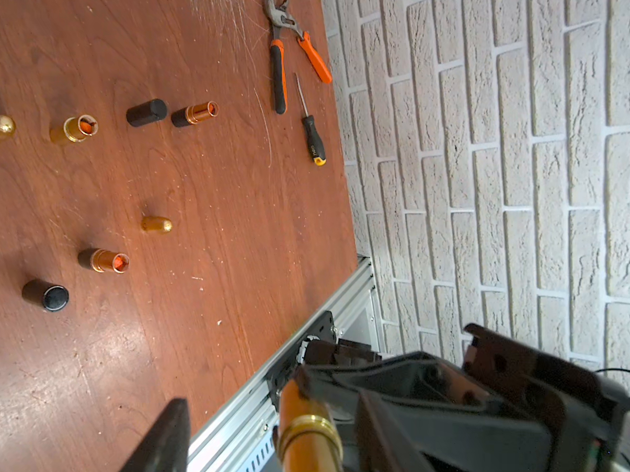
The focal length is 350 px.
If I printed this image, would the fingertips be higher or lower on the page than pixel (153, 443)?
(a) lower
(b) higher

b

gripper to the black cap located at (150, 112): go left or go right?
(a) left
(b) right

a

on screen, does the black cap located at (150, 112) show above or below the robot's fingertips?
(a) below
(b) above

b

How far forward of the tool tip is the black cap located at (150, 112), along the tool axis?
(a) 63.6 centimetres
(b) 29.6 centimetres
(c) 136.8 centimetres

b

